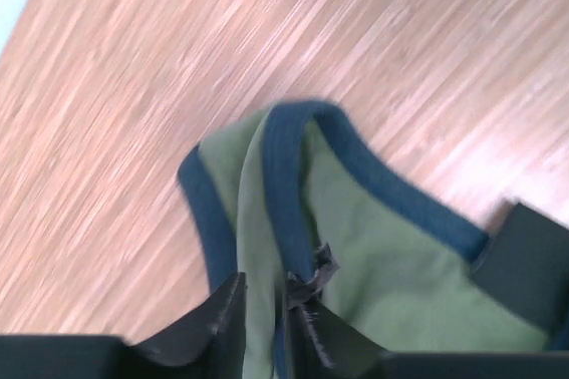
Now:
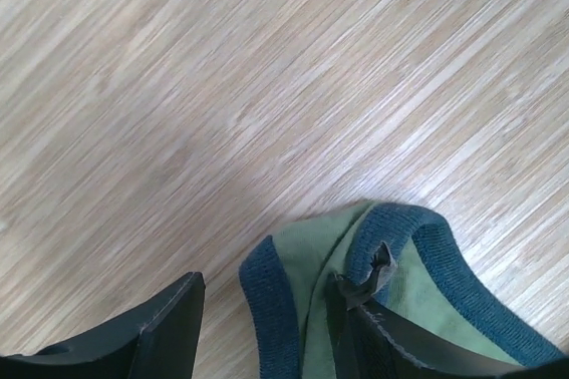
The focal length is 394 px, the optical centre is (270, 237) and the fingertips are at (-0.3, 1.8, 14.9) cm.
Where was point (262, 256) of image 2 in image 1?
[191, 166]
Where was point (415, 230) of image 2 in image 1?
[311, 120]
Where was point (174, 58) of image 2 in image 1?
[137, 25]
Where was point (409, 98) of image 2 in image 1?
[305, 15]
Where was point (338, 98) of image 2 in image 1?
[249, 28]
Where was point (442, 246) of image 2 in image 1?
[342, 132]
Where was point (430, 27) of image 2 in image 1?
out of view
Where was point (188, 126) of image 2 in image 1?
[150, 73]
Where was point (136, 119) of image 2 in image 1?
[118, 75]
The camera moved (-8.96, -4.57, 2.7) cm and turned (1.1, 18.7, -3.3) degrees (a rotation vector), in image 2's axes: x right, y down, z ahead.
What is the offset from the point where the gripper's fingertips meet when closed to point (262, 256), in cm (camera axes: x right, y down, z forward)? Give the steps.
In image 1: (191, 166)
Lens distortion: small
Without the rotation = (191, 166) rotated by (-1.1, -18.7, 3.3) degrees = (48, 156)
Shift in x = 48 − 262 = -214 px
Pixels from centre = 48 − 270 = -222 px
Depth = (focal length × move right − pixels from centre × move ahead) ÷ shift = (394 × (-8.96) − (-222) × 2.7) ÷ (-214) = (-3530.24 − (-599.4)) ÷ (-214) = -2930.84 ÷ (-214) = 13.7 cm
Right of the camera = (x − centre x) × depth ÷ focal length = (262 − 270) × 13.7 ÷ 394 = -0.3 cm
Down from the camera = (y − centre y) × depth ÷ focal length = (256 − 237) × 13.7 ÷ 394 = 0.7 cm
Offset = (right, down, depth) − fingertips = (-0.3, 0.7, 13.7) − (-0.3, 1.8, 14.9) = (0.0, -1.1, -1.2) cm
Between the fingers? maybe
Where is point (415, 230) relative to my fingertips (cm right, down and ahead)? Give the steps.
In image 1: (311, 120)
Lens distortion: small
Without the rotation = (311, 120) rotated by (-1.1, -18.7, 3.3) degrees = (188, 125)
Shift in x = 188 − 415 = -227 px
Pixels from centre = 188 − 270 = -82 px
Depth = (focal length × move right − pixels from centre × move ahead) ÷ shift = (394 × (-8.96) − (-82) × 2.7) ÷ (-227) = (-3530.24 − (-221.4)) ÷ (-227) = -3308.84 ÷ (-227) = 14.6 cm
Right of the camera = (x − centre x) × depth ÷ focal length = (415 − 270) × 14.6 ÷ 394 = 5.4 cm
Down from the camera = (y − centre y) × depth ÷ focal length = (230 − 237) × 14.6 ÷ 394 = -0.3 cm
Offset = (right, down, depth) − fingertips = (5.4, -0.3, 14.6) − (-0.3, 1.8, 14.9) = (5.7, -2.1, -0.3) cm
Between the fingers? no
